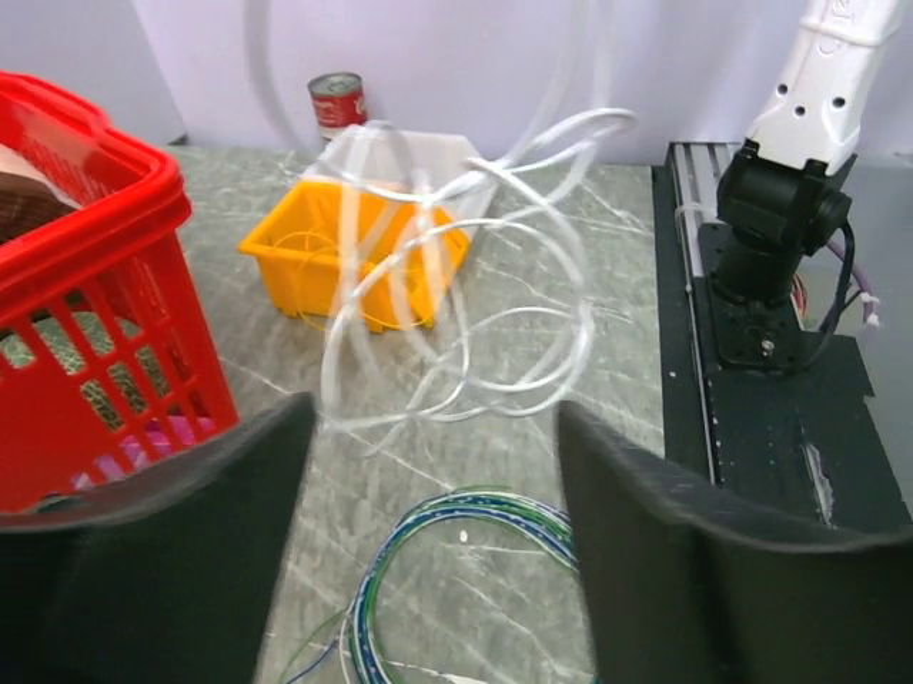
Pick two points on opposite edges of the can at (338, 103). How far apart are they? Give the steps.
Physical span: about 6.1 cm
Edges: (314, 110), (362, 97)
Span in the image = sqrt((362 - 314)^2 + (110 - 97)^2) = 50 px
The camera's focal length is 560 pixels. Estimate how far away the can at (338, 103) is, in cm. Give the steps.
Depth = focal length * physical span / span in the image = 560 * 6.1 / 50 = 68.3 cm
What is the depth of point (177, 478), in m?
0.089
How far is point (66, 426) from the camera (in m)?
0.281
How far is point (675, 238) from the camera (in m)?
0.590
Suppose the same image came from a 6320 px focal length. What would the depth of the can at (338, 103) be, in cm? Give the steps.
Depth = focal length * physical span / span in the image = 6320 * 6.1 / 50 = 771.0 cm
